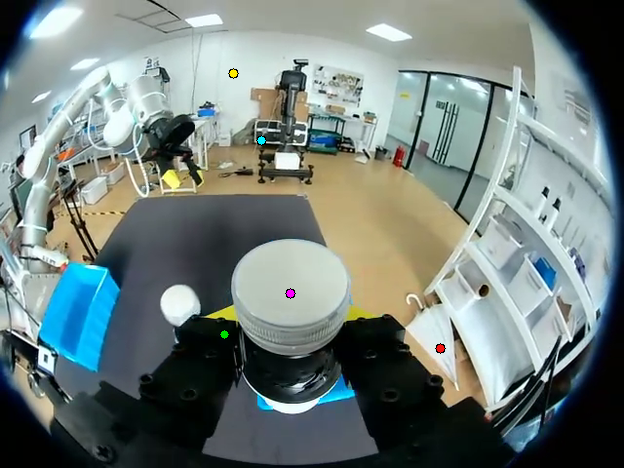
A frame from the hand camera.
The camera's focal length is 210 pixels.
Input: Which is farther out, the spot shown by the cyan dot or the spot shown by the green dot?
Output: the spot shown by the cyan dot
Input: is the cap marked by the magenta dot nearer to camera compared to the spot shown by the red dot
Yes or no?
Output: yes
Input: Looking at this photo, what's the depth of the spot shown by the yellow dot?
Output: 294.9 centimetres
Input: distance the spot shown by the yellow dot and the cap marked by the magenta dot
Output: 432.3 centimetres
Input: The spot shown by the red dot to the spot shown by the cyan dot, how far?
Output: 371.2 centimetres
